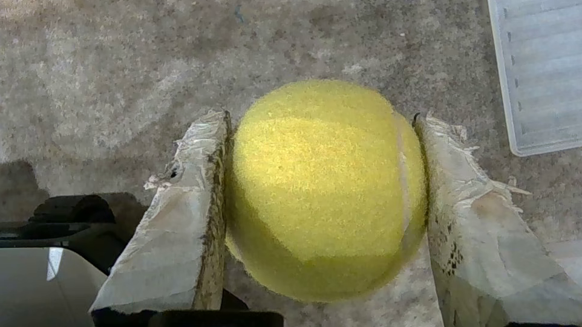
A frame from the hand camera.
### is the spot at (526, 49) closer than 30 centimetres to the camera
No

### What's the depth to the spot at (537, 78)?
Depth: 53.8 centimetres.

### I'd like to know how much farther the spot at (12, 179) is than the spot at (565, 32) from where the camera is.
Around 8.6 centimetres, I think.

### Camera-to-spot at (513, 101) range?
It's roughly 54.3 centimetres from the lens.

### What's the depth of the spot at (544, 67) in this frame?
It's roughly 53.5 centimetres from the lens.

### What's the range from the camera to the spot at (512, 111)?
It's about 54.5 centimetres away.

